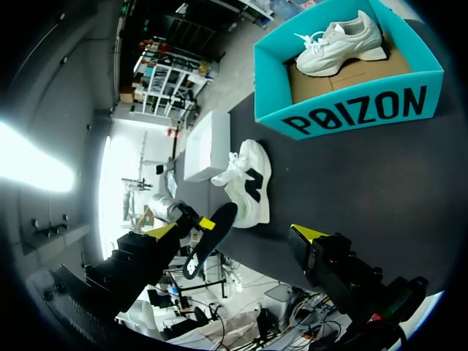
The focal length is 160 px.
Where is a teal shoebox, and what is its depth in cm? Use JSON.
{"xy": [349, 99], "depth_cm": 17.1}
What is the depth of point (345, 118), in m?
0.23
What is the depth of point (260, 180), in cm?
46.7
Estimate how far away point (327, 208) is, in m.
0.31
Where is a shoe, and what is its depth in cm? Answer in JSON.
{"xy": [246, 177], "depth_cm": 45.6}
